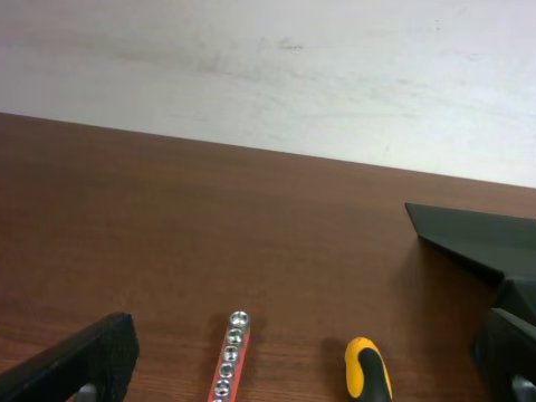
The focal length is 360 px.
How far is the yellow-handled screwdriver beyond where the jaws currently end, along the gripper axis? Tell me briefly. 3.8 in in the pointing direction.
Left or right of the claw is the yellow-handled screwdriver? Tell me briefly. Right, that's it.
